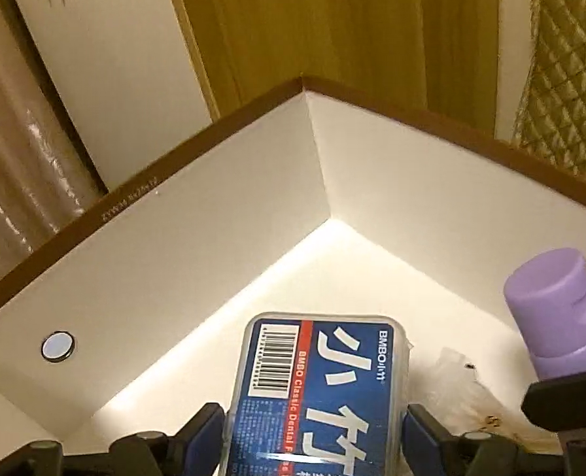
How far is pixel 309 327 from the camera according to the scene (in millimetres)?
156

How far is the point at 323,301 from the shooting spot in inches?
11.87

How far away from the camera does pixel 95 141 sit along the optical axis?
1002 mm

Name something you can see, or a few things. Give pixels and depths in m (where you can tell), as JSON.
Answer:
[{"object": "bottle", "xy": [561, 310], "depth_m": 0.120}, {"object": "round disc", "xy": [57, 346], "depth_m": 0.234}, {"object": "blue-labelled dental floss pick box", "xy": [319, 421], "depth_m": 0.135}, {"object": "crumpled clear wrapper", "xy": [456, 382]}]

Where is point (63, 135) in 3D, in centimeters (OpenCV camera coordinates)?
(-56.6, -26.4, 109.5)

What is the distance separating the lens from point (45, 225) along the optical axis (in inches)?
46.84

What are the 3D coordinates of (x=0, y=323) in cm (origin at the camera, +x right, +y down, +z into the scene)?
(-14.2, 3.7, 20.3)

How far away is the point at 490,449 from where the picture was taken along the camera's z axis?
87 millimetres

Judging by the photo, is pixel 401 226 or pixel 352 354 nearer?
pixel 352 354

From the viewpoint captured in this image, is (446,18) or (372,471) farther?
(446,18)

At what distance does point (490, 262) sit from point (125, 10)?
434mm

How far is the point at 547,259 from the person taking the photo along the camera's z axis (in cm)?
13.3

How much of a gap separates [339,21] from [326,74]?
6.0cm

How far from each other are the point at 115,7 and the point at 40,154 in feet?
2.476

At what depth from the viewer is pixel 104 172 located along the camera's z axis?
3.736 ft

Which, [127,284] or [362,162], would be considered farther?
[362,162]

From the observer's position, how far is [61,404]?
249mm

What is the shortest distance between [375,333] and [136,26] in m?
0.441
